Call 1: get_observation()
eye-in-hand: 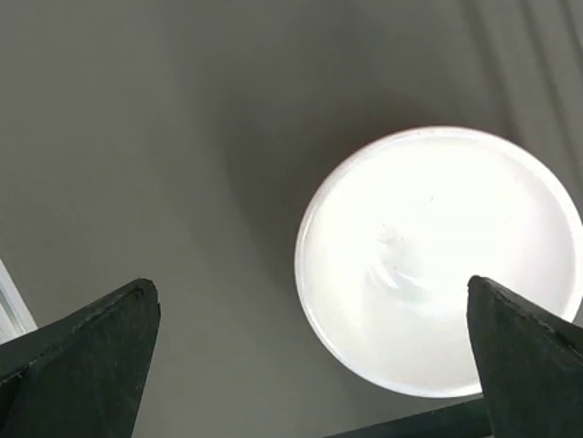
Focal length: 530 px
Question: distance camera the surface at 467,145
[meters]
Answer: 0.222

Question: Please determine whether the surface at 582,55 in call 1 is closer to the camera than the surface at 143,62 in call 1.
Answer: yes

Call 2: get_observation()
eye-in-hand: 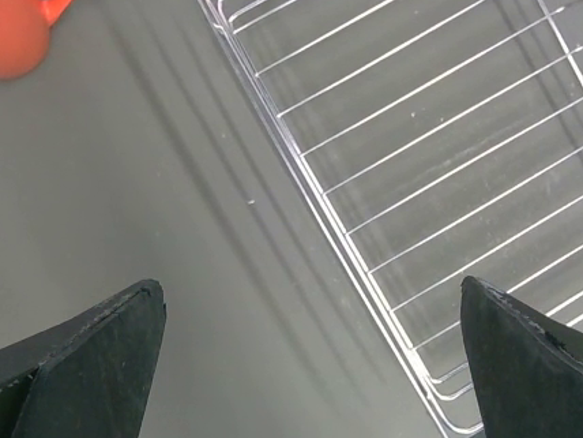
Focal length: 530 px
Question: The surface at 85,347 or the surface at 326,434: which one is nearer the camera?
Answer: surface at 85,347

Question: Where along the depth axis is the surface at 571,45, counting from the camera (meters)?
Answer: 0.380

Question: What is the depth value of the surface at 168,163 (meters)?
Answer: 0.370

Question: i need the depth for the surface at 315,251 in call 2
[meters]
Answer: 0.375

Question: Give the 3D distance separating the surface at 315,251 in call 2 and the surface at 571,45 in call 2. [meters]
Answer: 0.240

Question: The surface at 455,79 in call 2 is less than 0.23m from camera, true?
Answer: no

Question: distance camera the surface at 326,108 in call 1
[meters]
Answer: 0.262

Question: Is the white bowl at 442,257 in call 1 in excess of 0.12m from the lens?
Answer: yes

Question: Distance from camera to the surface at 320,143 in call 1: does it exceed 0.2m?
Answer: yes

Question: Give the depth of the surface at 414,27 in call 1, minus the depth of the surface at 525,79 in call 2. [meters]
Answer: -0.133

